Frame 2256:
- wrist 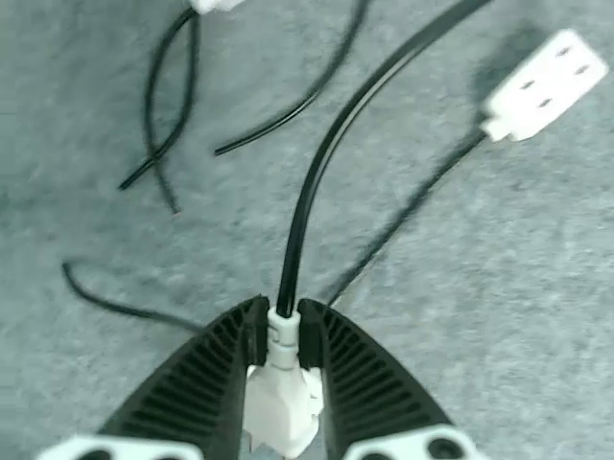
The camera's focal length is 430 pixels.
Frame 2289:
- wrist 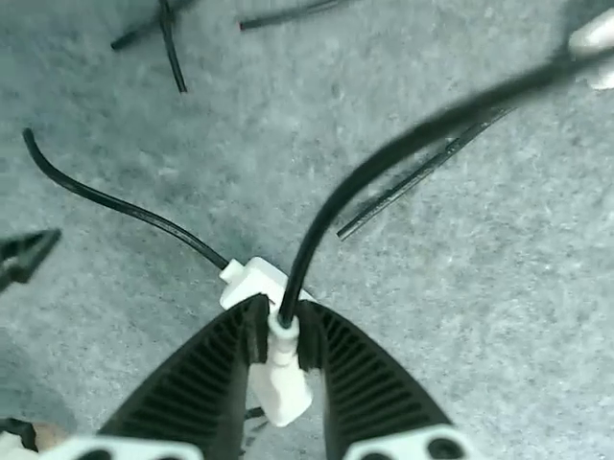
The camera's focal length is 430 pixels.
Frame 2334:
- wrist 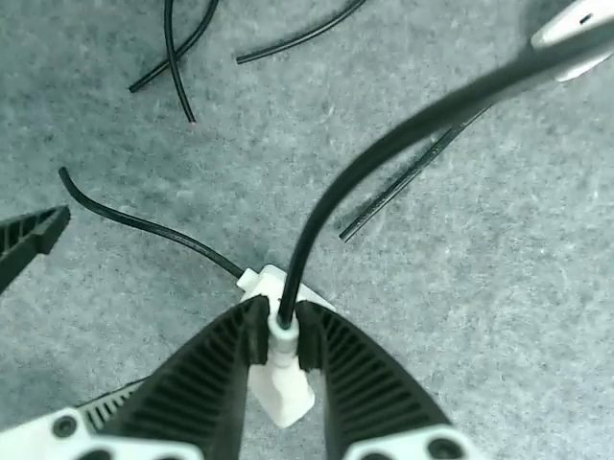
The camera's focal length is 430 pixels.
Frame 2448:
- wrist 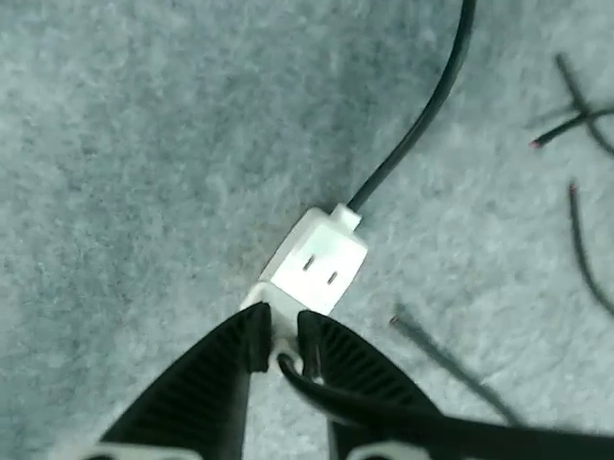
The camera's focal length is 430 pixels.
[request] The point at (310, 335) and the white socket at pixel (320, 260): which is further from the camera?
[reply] The white socket at pixel (320, 260).
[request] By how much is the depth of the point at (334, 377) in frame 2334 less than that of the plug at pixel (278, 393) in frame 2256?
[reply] 2.5 centimetres.
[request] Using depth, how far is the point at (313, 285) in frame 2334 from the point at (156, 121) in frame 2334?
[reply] Roughly 12.2 centimetres.
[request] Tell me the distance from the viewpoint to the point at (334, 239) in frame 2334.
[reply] Roughly 23.7 centimetres.
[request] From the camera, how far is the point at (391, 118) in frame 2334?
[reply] Roughly 22.4 centimetres.
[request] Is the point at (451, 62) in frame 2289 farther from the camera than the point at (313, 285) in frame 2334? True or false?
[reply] False.
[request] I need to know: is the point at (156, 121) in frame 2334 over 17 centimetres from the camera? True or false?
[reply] True.
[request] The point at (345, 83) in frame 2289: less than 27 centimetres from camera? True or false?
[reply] True.
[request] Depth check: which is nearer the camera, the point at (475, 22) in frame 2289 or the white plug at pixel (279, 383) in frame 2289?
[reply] The white plug at pixel (279, 383) in frame 2289.
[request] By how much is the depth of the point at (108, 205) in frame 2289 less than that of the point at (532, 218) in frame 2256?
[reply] 3.9 centimetres.
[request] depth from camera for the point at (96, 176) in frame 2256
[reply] Roughly 25.0 centimetres.
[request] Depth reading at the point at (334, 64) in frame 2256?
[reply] Roughly 23.1 centimetres.
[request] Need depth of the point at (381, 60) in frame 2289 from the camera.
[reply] Roughly 19.7 centimetres.
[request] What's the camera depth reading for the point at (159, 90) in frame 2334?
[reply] Roughly 22.8 centimetres.
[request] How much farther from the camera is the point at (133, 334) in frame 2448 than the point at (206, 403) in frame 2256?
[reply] 9.6 centimetres.
